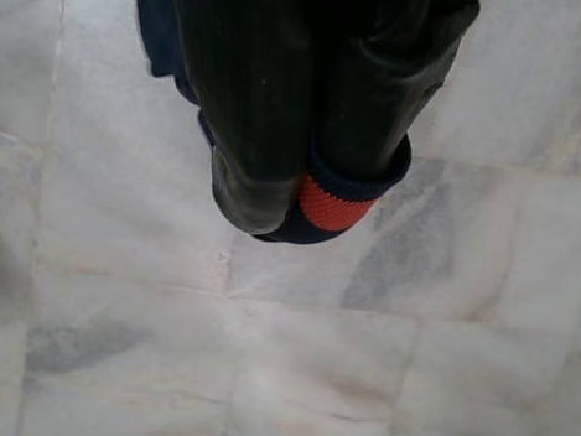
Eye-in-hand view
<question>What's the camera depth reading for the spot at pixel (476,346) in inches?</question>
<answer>Around 30.4 in.</answer>
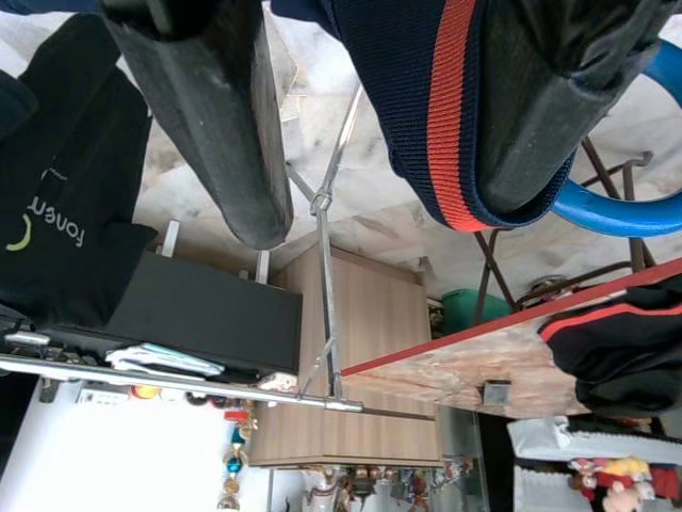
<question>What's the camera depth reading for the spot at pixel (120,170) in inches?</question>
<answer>Around 32.7 in.</answer>
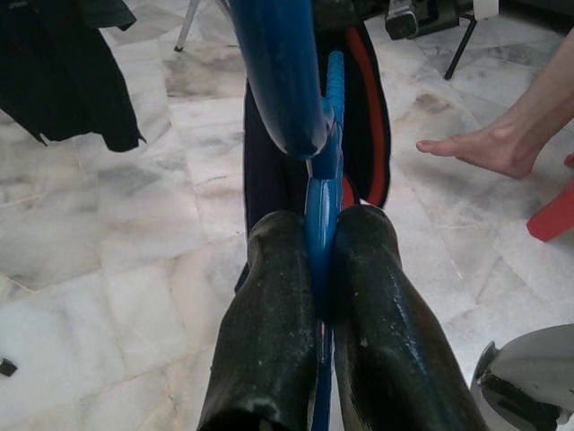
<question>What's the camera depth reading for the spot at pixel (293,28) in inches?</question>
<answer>Around 2.5 in.</answer>
